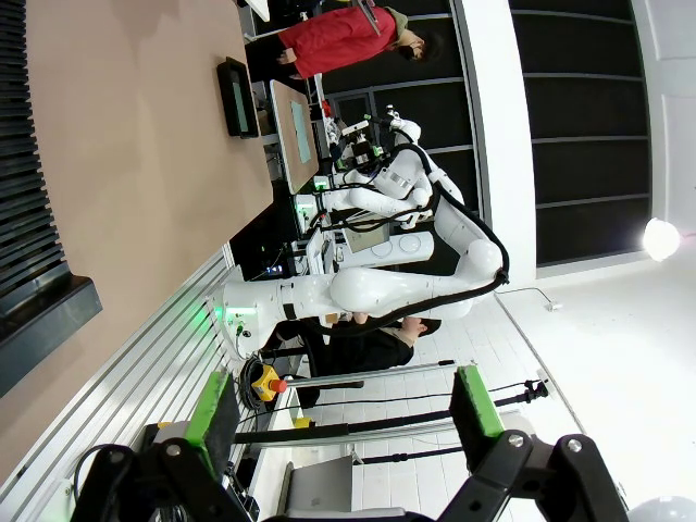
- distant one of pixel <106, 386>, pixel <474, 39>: pixel <474, 39>
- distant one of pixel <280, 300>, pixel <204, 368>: pixel <280, 300>
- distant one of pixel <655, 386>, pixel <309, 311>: pixel <655, 386>
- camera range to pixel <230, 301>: 956 mm
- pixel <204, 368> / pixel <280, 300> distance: 249 mm
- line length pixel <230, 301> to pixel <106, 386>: 469 mm
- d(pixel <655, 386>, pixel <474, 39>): 4152 mm
